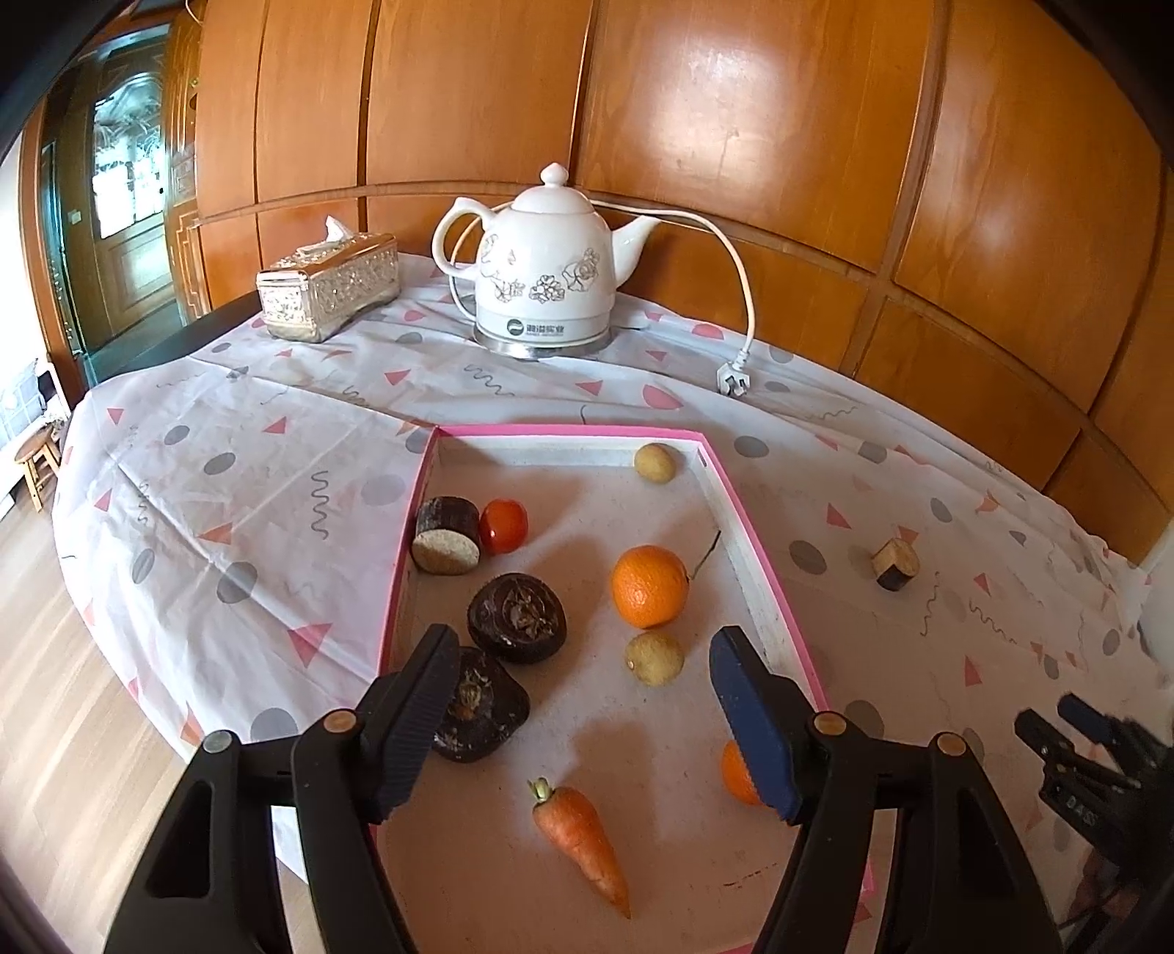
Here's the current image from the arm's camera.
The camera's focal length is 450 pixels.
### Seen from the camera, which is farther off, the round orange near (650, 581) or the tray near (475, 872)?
The round orange

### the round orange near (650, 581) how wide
36 mm

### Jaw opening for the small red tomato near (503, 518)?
25 mm

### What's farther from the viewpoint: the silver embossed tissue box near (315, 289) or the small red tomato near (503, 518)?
The silver embossed tissue box

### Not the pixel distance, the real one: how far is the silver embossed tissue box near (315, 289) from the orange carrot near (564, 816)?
532 mm

